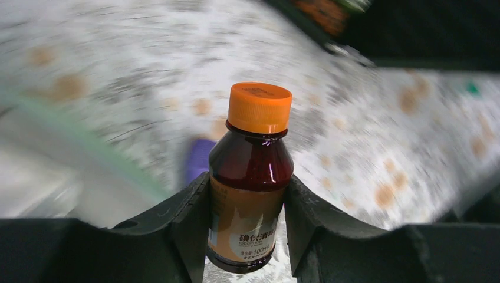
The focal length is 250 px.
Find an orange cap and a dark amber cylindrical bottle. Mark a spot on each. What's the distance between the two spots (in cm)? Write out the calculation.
Orange cap: pixel (259, 99), depth ~ 10.5 cm
Dark amber cylindrical bottle: pixel (250, 163), depth ~ 11.3 cm
Difference in the image plane ~ 2.7 cm
Depth difference = 11.3 - 10.5 = 0.8 cm
Total distance = sqrt(difference in the image plane**2 + depth difference**2) = sqrt(2.7**2 + 0.8**2) = 2.8 cm
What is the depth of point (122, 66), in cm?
28.9
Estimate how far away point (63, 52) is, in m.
0.269
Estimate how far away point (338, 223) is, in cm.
7.5
